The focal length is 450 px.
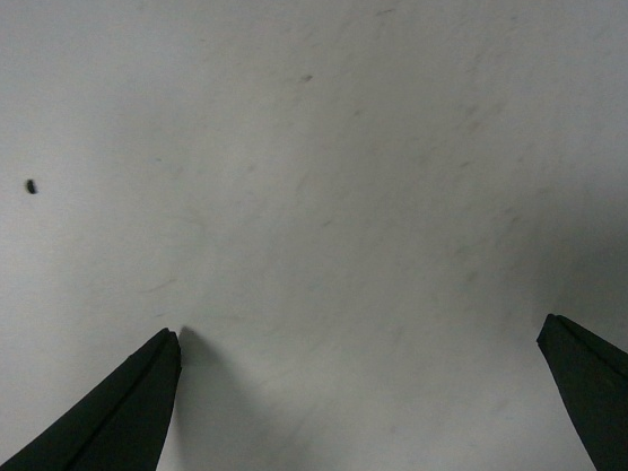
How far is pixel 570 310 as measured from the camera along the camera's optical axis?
0.346 feet

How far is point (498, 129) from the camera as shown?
0.106m

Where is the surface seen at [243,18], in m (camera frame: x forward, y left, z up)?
(0.105, 0.017, 0.051)

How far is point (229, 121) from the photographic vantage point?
10.5 centimetres

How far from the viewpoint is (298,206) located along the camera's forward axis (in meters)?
0.105

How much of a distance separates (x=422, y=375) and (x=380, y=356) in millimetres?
11

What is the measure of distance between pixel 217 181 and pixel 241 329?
3.5 centimetres

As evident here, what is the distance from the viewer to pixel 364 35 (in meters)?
0.106

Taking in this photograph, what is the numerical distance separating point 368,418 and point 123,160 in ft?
0.272

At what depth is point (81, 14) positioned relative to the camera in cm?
10.5

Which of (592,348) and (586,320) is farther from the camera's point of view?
(586,320)

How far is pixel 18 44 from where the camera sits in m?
0.105

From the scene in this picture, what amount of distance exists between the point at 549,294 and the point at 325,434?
0.201 ft

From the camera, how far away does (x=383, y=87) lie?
0.348 ft

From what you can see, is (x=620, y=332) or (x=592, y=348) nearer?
(x=592, y=348)

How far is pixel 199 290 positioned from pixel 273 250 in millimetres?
19

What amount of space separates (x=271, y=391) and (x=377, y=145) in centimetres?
6.2

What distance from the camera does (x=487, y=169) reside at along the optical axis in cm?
10.6

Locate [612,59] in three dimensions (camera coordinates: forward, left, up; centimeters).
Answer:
(10.8, -7.1, 4.2)

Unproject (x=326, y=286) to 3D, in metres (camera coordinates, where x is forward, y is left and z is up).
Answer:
(0.104, -0.003, -0.012)
